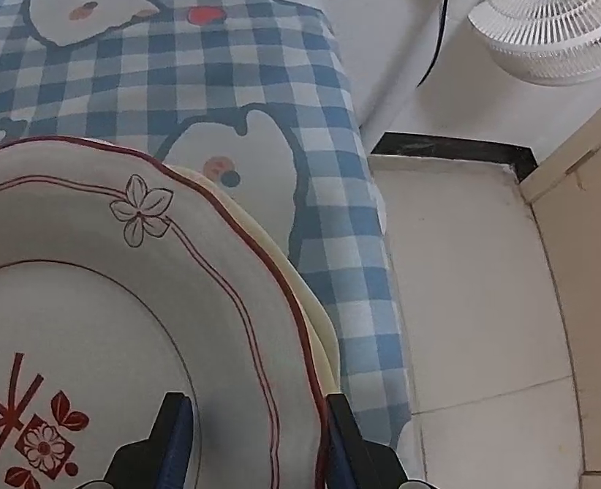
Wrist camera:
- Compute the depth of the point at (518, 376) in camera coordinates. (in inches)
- Roughly 38.7 inches from the viewpoint.
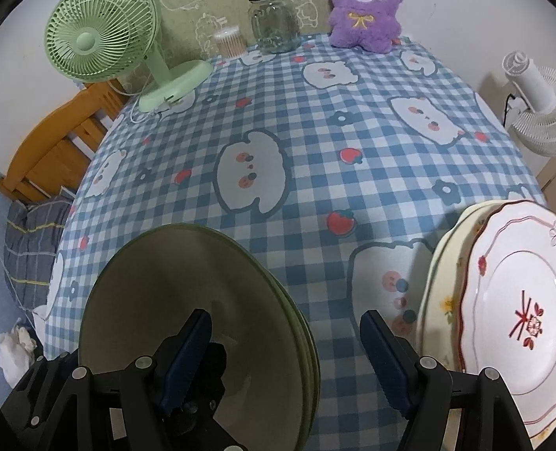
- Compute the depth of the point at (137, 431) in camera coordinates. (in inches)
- Roughly 1.5 inches from the viewpoint.
